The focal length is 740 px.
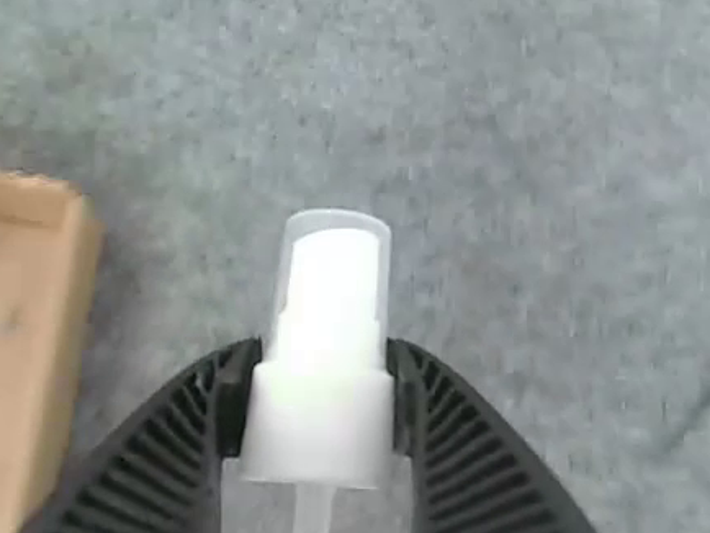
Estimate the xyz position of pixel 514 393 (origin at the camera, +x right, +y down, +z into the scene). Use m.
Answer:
(0.062, 0.049, 0.285)

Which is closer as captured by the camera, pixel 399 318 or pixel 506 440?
pixel 506 440

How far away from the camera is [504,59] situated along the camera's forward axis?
30.3cm

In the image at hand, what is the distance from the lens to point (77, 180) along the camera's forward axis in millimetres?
276

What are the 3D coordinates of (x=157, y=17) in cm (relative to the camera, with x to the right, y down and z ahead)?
(-7.7, -9.8, 29.0)

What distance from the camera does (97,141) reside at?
10.98 inches

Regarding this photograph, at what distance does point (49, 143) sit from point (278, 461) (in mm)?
205

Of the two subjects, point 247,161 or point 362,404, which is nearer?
point 362,404

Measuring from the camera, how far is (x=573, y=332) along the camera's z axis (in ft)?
0.949

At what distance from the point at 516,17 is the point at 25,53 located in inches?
7.73

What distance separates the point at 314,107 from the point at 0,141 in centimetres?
11.7

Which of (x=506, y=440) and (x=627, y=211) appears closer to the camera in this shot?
(x=506, y=440)

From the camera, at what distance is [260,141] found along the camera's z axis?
0.935 feet

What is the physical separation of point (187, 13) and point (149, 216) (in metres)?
0.084

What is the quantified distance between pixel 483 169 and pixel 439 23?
0.211 ft

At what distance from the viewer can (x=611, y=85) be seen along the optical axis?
12.10 inches

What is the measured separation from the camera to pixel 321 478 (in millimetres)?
116

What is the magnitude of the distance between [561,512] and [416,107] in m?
0.224

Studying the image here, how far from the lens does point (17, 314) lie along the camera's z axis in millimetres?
267

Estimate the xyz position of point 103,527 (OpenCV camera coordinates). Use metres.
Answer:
(-0.030, 0.031, 0.091)

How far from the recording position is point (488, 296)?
286 mm
